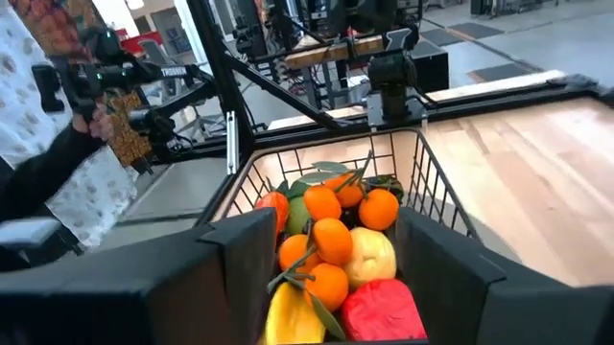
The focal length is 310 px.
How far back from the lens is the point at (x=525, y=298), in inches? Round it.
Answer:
Estimated at 2 in.
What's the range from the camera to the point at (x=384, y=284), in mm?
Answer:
266 mm.
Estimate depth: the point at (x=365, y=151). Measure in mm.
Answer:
Approximately 639 mm.
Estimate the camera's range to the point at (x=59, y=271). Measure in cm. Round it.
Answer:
That's 4 cm.
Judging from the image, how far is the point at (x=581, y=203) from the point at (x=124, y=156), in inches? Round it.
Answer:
About 114 in apart.
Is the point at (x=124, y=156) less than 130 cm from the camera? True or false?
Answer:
False
